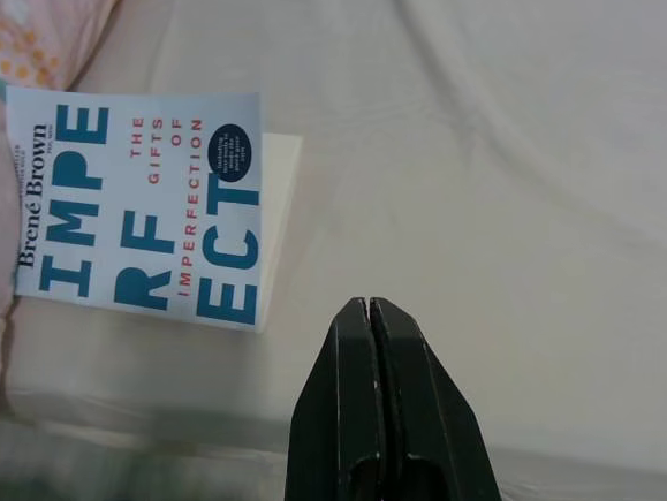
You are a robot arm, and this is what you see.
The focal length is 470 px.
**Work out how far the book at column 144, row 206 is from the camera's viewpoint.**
roughly 0.314 meters

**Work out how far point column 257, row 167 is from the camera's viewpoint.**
roughly 0.285 meters

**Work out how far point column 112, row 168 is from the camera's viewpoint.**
roughly 0.319 meters

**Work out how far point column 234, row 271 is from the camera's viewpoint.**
roughly 0.295 meters

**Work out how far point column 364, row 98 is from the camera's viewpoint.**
roughly 0.374 meters

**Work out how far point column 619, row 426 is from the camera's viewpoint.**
roughly 0.284 meters

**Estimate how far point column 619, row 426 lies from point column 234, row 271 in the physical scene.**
roughly 0.257 meters

